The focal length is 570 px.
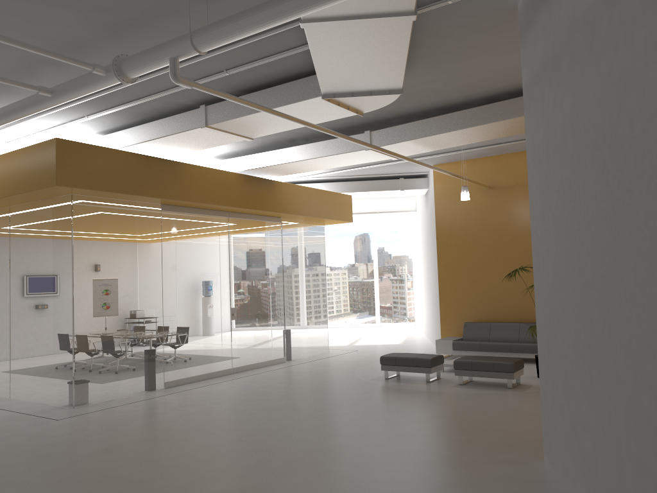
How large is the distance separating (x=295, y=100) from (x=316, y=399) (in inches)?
174

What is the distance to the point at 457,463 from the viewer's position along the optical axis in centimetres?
547

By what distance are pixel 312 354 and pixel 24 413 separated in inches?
265

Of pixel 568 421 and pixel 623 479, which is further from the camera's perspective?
pixel 568 421

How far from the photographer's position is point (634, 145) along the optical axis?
3.35m

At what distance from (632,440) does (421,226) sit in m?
13.9

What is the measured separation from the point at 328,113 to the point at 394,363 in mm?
4626

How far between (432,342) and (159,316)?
8.21 m

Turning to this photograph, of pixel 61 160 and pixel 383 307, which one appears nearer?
pixel 61 160

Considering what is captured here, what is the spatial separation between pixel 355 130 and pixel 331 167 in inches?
43.8

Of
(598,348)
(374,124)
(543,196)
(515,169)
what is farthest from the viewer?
(515,169)

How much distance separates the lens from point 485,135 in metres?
9.20

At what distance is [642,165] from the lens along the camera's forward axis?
129 inches

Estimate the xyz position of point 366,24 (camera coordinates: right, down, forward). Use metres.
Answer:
(0.34, -2.02, 5.18)

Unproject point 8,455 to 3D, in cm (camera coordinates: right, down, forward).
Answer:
(-354, 231, 628)

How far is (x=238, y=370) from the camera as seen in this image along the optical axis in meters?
11.6

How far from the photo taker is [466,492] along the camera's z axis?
4.72 m

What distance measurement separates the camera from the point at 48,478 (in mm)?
5458

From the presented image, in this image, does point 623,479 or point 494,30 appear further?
point 494,30

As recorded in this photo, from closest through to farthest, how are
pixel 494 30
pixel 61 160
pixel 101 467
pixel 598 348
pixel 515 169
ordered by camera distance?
pixel 598 348 < pixel 101 467 < pixel 494 30 < pixel 61 160 < pixel 515 169

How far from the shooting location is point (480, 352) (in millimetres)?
11908

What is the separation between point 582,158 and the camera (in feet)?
13.7

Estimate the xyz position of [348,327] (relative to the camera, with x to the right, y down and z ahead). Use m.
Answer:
(0.77, 3.07, 21.68)
